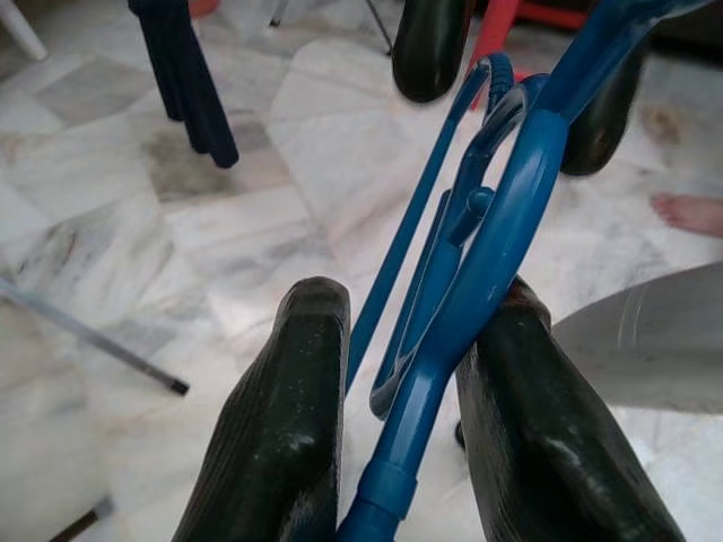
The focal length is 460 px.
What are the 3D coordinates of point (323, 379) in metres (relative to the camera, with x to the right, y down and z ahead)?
(-0.006, 0.015, 0.064)

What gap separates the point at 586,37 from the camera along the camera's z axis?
0.218ft

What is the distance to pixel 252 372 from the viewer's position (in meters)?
0.069

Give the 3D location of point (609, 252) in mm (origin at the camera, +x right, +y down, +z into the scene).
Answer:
(552, -43, 1029)

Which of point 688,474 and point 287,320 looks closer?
point 287,320

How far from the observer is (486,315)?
0.073 metres

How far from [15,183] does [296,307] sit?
1.356 m

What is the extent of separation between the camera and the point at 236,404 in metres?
0.064

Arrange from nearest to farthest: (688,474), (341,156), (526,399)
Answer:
(526,399), (688,474), (341,156)

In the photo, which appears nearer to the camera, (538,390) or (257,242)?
(538,390)

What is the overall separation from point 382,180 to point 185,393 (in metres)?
0.644

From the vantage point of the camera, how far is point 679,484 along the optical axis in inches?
32.01

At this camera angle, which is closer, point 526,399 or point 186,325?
point 526,399

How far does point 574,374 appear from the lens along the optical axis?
0.210 feet

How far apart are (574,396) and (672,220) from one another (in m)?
1.239

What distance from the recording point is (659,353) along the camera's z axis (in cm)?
30.9

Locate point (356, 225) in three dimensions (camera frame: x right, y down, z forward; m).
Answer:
(-0.019, -0.105, 1.050)

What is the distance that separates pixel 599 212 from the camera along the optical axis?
42.75 inches

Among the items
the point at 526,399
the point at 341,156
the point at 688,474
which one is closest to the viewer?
the point at 526,399

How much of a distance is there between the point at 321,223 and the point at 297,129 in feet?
1.036

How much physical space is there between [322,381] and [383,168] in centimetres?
110.7

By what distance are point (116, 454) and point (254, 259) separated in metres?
0.449

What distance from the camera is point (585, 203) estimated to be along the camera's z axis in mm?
1097
